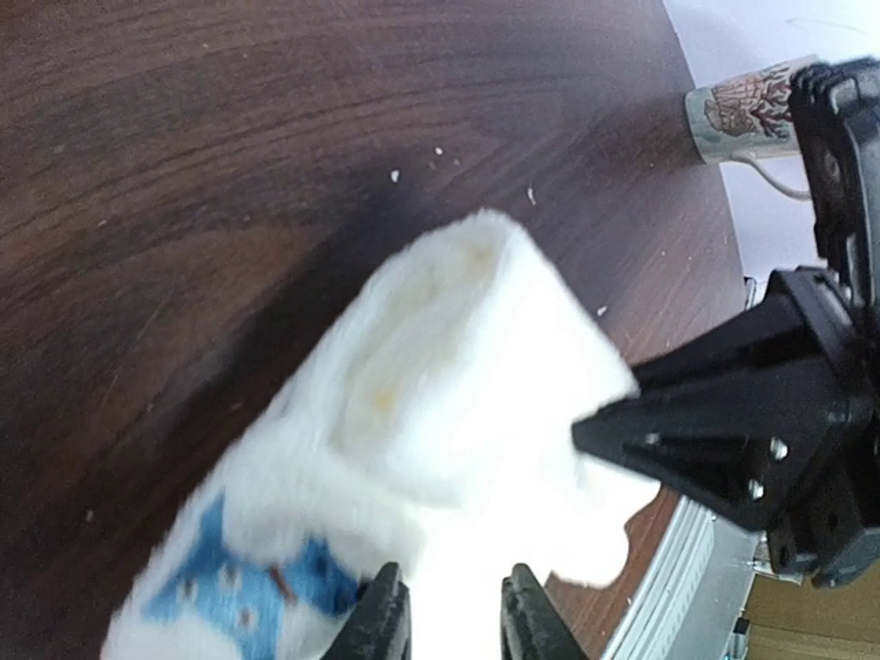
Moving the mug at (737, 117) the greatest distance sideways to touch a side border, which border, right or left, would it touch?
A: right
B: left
B

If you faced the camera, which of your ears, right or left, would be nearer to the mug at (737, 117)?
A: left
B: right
A

